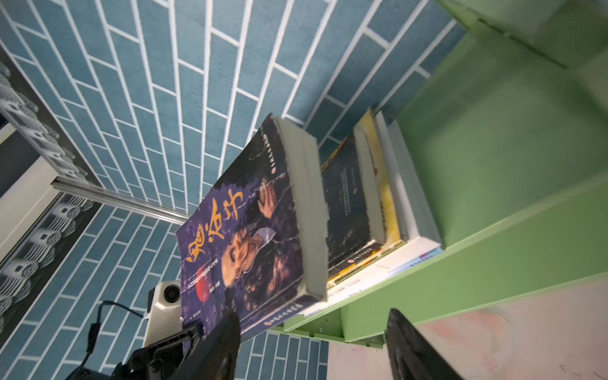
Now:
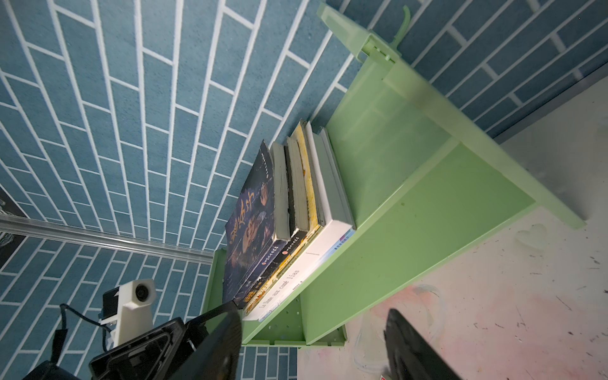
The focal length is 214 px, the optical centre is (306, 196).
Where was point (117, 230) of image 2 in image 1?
[173, 205]
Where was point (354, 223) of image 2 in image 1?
[442, 241]
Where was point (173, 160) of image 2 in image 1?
[228, 144]
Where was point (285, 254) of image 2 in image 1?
[350, 262]
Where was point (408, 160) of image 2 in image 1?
[541, 175]
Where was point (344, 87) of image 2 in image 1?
[426, 71]
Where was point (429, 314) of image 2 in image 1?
[495, 340]
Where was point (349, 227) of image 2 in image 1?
[435, 246]
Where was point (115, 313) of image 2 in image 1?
moved
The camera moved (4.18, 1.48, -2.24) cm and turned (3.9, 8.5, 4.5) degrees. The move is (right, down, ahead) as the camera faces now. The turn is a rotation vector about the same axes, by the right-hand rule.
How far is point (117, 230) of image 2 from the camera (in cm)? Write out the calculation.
Match in image 1: (173, 205)
Lens distortion: small
With the camera's turn undone = (173, 205) rotated by (-3.9, -8.5, -4.5) degrees = (125, 235)
Disparity in x = 125 - 117 = 8 px, too small to triangulate
Depth: about 64.7 cm
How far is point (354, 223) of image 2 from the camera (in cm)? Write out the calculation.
Match in image 1: (442, 241)
Lens distortion: small
With the camera's turn undone = (442, 241) rotated by (-3.9, -8.5, -4.5) degrees = (406, 243)
Disparity in x = 406 - 354 = 52 px
Pixels from centre = 406 - 306 = 100 px
Depth = (focal length * move right - pixels from centre * move ahead) / disparity = (214 * 4.18 - 100 * (-2.24)) / 52 = (894.52 - (-224)) / 52 = 1118.52 / 52 = 21.5 cm
